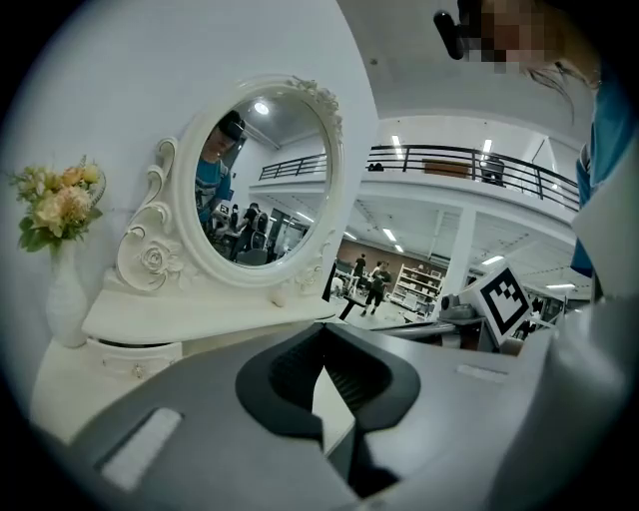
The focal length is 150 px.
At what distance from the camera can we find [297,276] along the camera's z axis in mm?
557

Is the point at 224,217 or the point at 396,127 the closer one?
the point at 224,217

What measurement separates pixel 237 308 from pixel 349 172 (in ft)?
2.289

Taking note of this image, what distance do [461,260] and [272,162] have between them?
2538 millimetres

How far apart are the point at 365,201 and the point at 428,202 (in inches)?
60.90

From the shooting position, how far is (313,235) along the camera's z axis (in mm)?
587

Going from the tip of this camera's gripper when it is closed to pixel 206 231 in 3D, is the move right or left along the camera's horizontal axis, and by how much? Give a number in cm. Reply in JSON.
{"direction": "left", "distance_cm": 27.9}

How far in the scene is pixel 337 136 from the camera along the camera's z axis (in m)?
0.486

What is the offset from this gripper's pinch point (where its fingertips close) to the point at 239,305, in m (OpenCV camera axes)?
(-0.234, 0.094, 0.261)

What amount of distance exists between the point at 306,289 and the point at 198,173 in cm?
53.0

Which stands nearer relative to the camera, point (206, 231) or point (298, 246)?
point (206, 231)

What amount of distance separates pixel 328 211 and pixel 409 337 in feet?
1.776

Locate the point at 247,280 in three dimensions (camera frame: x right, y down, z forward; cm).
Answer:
(-20.9, 8.0, 39.3)

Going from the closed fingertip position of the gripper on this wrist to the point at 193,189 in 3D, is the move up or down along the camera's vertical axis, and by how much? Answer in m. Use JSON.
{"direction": "up", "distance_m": 0.183}

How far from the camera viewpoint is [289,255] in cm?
54.5

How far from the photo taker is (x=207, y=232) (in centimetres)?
30.4

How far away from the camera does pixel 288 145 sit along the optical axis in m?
0.408

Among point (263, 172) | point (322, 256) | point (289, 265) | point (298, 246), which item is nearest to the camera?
point (263, 172)

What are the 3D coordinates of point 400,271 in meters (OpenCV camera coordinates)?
(2.880, 0.715, 5.085)

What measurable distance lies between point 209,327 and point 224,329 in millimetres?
32

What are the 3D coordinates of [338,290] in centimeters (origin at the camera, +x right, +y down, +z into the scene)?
(57.9, 129.0, 490.9)

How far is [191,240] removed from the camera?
0.260 m

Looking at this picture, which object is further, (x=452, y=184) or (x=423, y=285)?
(x=423, y=285)

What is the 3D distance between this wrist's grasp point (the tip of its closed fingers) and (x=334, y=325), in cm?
1.1

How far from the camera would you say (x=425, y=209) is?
2.453 meters

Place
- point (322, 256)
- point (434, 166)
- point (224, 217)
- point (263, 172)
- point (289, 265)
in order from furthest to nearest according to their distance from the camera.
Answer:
point (434, 166), point (322, 256), point (289, 265), point (263, 172), point (224, 217)

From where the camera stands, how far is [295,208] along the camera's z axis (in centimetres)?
51.6
